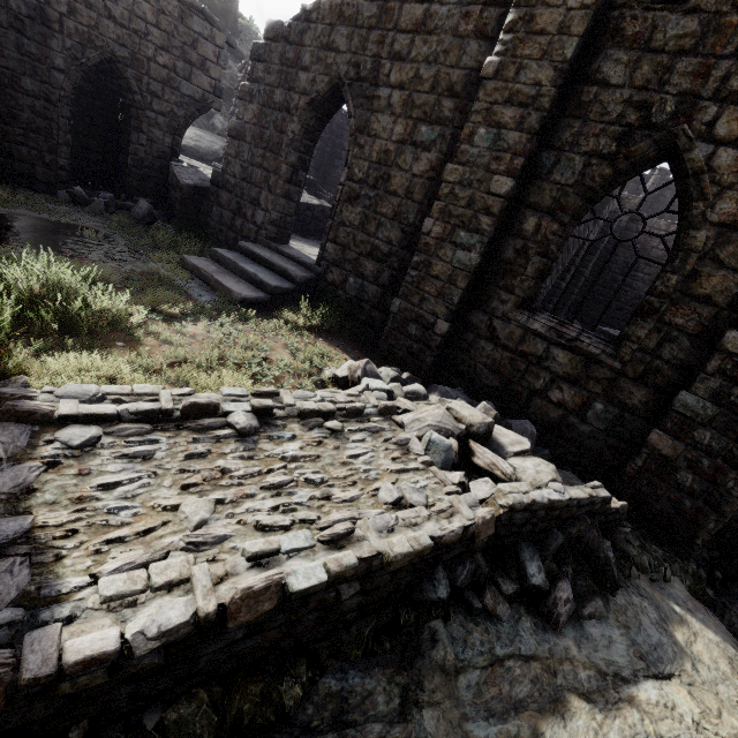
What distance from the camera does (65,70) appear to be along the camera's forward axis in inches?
386

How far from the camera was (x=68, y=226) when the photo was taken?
8641mm

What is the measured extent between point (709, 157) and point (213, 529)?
24.5ft

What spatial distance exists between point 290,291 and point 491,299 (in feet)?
15.0

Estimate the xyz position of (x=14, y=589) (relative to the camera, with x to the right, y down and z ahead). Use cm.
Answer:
(-168, 105, 175)

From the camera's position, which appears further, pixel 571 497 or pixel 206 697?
pixel 571 497

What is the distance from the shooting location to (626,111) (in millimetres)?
5551

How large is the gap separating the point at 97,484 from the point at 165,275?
6396mm

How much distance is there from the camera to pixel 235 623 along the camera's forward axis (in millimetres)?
1962

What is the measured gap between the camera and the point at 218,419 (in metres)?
3.21

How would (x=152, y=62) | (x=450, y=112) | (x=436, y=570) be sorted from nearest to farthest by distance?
(x=436, y=570) → (x=450, y=112) → (x=152, y=62)

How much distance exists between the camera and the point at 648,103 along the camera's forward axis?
5395mm

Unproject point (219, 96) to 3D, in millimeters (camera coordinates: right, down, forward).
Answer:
(-5002, -9134, 12359)

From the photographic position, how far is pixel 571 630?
12.0 ft

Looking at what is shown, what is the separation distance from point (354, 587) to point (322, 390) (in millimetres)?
3266

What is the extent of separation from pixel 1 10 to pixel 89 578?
540 inches

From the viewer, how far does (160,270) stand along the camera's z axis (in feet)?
25.8

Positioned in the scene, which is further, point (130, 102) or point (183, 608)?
point (130, 102)

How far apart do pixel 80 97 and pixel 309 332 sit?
1281cm

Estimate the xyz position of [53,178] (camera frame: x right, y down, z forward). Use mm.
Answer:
(-9141, -5531, 10695)

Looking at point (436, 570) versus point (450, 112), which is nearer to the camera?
point (436, 570)

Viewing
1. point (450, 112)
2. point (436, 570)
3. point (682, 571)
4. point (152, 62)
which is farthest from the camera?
point (152, 62)

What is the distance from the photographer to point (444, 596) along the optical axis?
10.3ft
